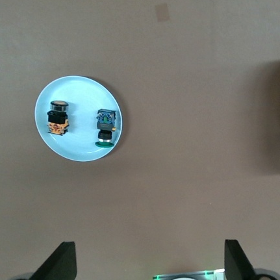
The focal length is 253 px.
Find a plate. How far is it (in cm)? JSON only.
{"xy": [80, 89], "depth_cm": 52.7}
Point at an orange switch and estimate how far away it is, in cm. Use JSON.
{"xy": [57, 119], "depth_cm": 51.9}
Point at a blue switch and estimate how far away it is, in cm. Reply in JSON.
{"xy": [106, 126], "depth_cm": 52.5}
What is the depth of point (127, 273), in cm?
69.4
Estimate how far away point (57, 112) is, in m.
0.515
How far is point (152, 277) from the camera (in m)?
0.698
